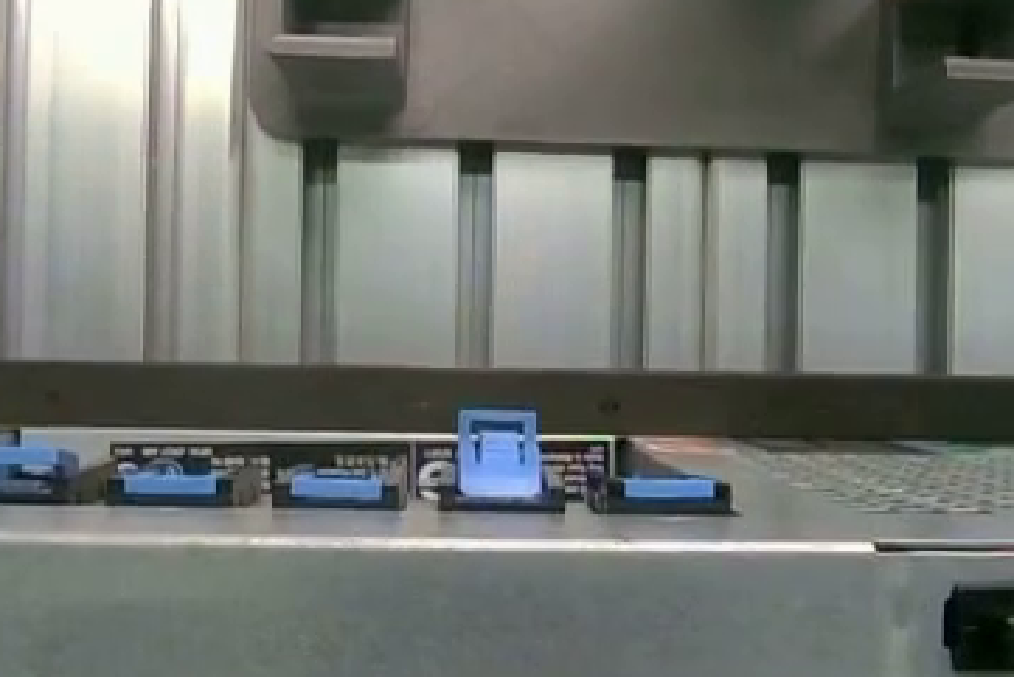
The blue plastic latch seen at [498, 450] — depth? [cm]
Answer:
The depth is 14.9cm.
